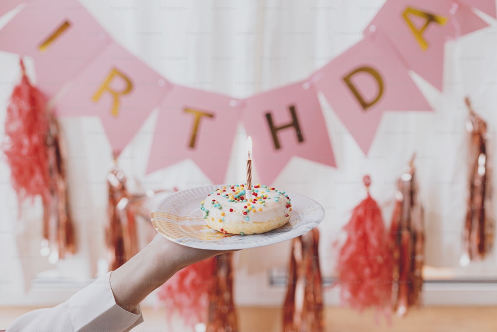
Along the camera's viewing axis, the white plate at pixel column 201, row 235 is 26.9 in out.
Along the camera's viewing axis, the lit candle at pixel column 249, row 170 is 28.4 in out.
Along the camera's viewing axis, the rose gold tassel at pixel column 476, row 194 is 43.7 in out.
Along the camera's viewing axis, the donut is 28.1 in out.
Along the camera's viewing axis, the point at column 190, row 20 is 40.7 in out.
